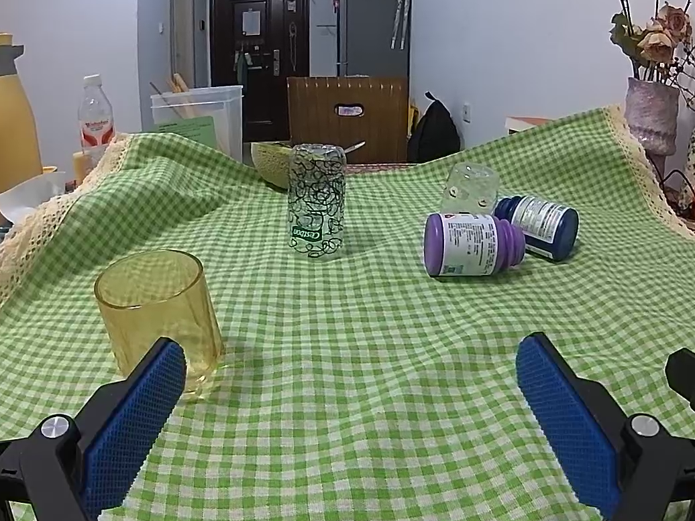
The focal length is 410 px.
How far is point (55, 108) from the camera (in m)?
2.328
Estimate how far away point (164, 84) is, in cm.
305.5
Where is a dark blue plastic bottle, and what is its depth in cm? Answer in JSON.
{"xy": [549, 225], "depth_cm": 42.2}
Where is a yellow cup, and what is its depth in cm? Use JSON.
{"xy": [153, 307], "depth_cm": 21.4}
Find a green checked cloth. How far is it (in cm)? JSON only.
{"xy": [366, 440], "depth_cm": 21.5}
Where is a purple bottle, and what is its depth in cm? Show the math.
Pixel: (459, 243)
Endpoints: (474, 214), (474, 275)
Apparent size = 275 − 214 = 61 px
Real size ≈ 6.0 cm
Depth = focal length × real size / apparent size = 410 × 6.0 / 61 = 40.3 cm
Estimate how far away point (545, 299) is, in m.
0.365
